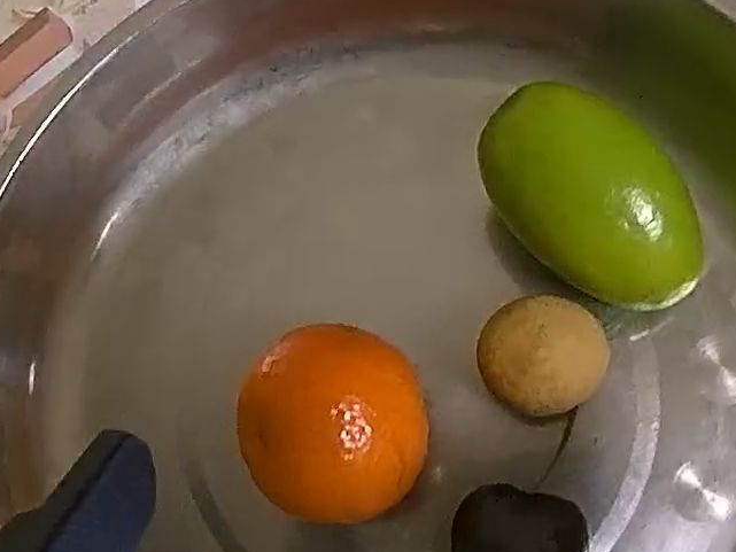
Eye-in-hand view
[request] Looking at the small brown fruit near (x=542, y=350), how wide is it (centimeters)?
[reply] I'd estimate 2.5 cm.
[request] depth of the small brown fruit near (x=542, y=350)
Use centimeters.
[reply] 13.4 cm.
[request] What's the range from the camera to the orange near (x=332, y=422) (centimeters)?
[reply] Its depth is about 12.1 cm.
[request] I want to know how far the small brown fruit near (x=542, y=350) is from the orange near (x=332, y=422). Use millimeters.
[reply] Roughly 42 mm in a straight line.
